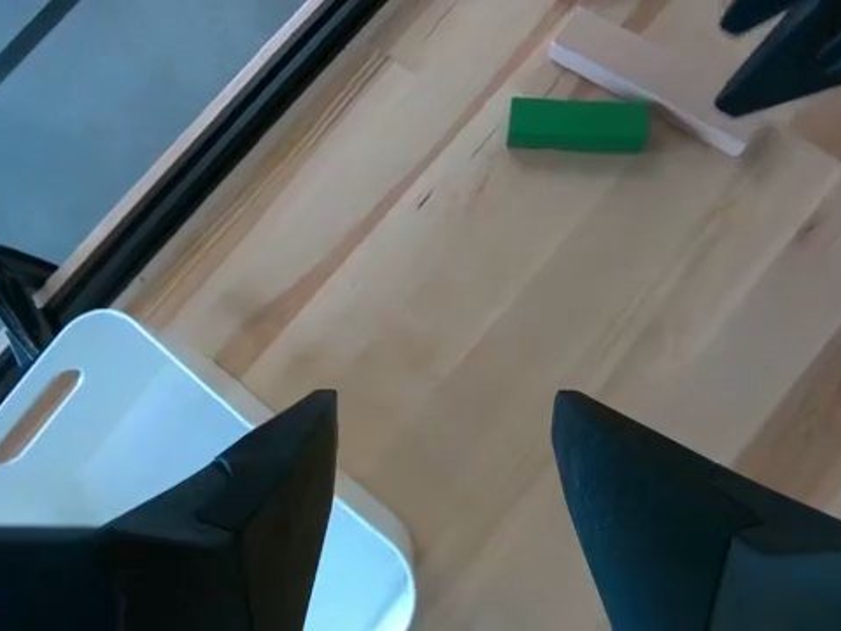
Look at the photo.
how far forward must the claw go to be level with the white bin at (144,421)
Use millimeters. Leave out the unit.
187

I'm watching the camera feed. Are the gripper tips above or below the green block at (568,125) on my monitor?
below

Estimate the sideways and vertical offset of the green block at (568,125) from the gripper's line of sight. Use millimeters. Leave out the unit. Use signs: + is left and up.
(-80, 50)

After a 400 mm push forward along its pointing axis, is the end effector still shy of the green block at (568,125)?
no

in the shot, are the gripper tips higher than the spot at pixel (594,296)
no

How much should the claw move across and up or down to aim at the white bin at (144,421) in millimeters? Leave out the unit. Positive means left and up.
(159, -109)

